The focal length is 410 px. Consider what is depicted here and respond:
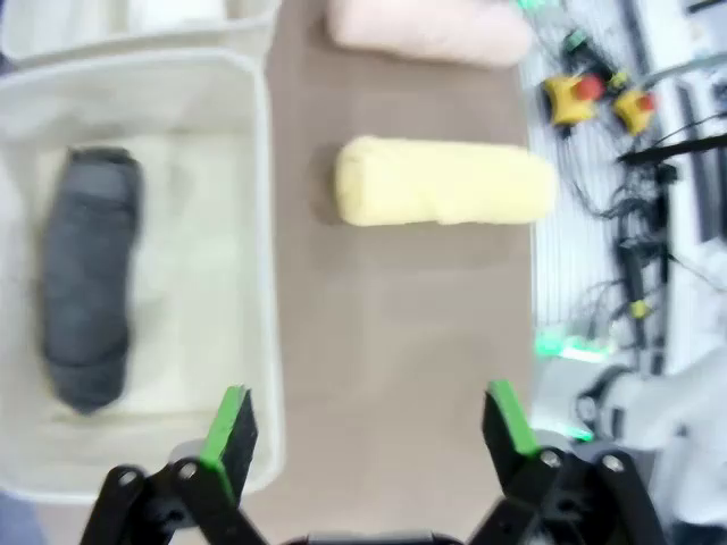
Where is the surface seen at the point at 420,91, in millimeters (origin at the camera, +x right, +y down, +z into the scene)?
(63, -202, 408)

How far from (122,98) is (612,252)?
32.78 inches

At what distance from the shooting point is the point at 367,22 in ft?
1.05

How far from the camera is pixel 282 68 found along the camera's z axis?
359 mm

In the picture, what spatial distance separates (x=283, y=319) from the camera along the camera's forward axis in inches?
14.81

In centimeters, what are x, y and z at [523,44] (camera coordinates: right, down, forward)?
(17.7, -25.8, 37.7)

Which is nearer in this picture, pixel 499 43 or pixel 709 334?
pixel 499 43

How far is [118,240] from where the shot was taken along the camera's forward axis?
266mm

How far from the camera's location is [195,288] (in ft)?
1.13

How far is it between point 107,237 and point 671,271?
103.2 centimetres

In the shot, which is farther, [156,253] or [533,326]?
[533,326]

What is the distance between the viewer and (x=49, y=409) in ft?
0.94

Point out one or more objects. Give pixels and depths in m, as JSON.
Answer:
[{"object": "dark grey towel", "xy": [90, 278], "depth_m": 0.253}, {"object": "yellow towel", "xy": [443, 183], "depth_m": 0.342}]

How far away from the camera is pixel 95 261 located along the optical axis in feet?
0.84

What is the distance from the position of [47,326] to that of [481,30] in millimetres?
476

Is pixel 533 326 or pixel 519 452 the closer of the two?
pixel 519 452

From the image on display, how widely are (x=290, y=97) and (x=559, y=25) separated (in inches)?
24.59

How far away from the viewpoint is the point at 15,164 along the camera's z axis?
0.23 metres
